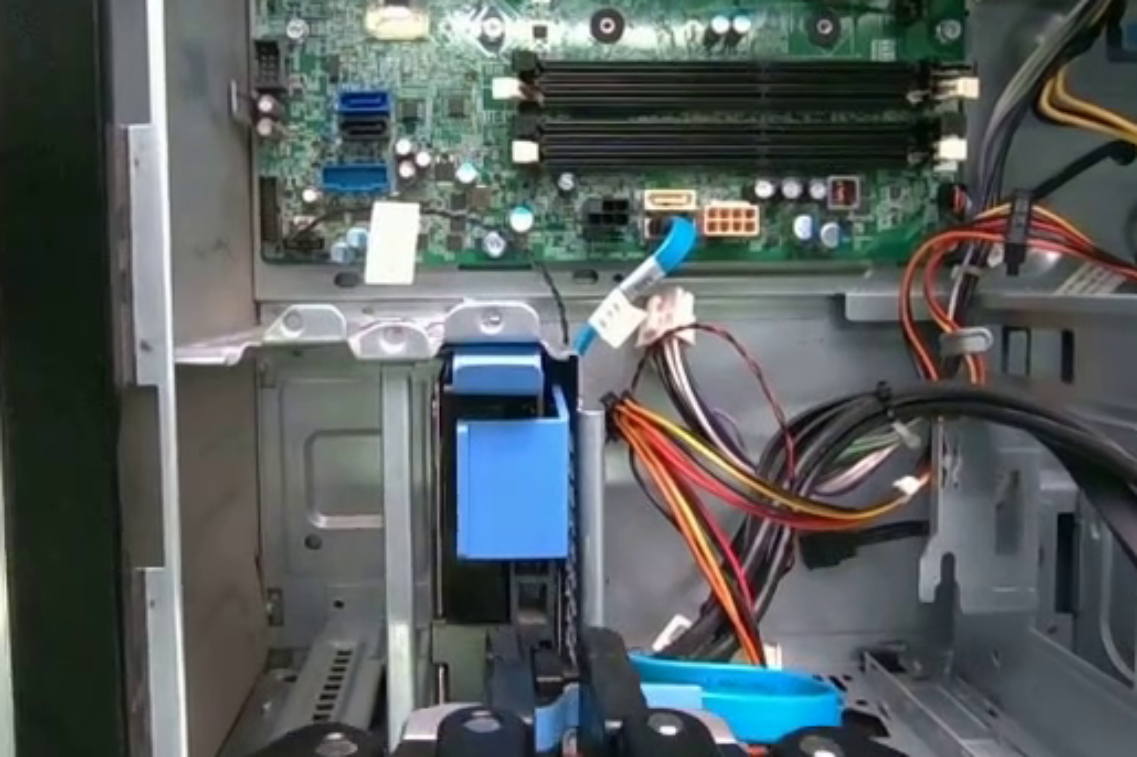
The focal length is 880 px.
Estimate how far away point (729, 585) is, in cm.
25.3
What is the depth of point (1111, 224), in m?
0.321
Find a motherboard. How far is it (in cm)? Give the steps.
Location: (539, 23)
Endpoints: (254, 28), (963, 28)
Size in pixels = 963 - 254 = 709 px
Real size: about 24.7 cm
Depth = focal length * real size / size in pixels = 880 * 24.7 / 709 = 30.7 cm
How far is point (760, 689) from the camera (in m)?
0.166
